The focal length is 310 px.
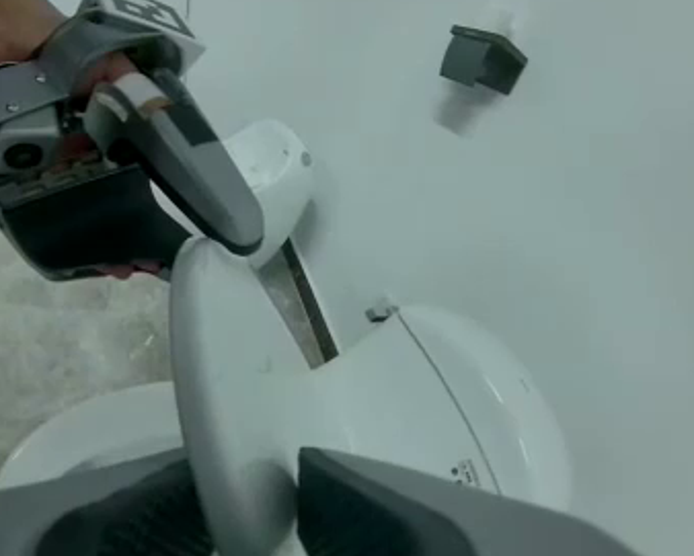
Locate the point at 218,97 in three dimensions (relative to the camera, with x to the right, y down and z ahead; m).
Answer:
(-0.609, -0.943, 1.366)

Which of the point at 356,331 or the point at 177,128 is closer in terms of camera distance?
the point at 177,128

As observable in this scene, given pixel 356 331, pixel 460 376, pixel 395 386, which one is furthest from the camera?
pixel 356 331

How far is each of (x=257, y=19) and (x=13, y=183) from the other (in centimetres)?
164.9

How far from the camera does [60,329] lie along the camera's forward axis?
66.5 centimetres

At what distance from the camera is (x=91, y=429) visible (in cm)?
28.7

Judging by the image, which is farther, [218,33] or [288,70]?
[288,70]

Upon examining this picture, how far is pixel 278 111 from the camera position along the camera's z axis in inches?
61.42

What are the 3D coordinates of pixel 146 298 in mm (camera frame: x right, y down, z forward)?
(-700, 70, 936)

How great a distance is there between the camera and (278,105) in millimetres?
1535

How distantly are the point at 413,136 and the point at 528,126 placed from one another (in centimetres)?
36.0

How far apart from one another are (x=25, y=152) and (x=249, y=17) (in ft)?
5.397

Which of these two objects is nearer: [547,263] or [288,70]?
[547,263]

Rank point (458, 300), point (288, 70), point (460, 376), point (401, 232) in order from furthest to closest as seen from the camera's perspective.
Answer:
1. point (288, 70)
2. point (401, 232)
3. point (458, 300)
4. point (460, 376)

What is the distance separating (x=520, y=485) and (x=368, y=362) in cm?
27.6

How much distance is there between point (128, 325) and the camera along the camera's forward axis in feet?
2.693

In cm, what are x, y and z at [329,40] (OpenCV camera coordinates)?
(-2.6, -115.3, 131.7)

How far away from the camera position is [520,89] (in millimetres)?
659

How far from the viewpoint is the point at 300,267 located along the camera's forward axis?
4.622ft

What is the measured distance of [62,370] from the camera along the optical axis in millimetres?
595

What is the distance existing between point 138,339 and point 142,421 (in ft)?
2.011

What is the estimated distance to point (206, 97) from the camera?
1.341 metres

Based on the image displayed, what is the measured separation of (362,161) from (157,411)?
3.405ft
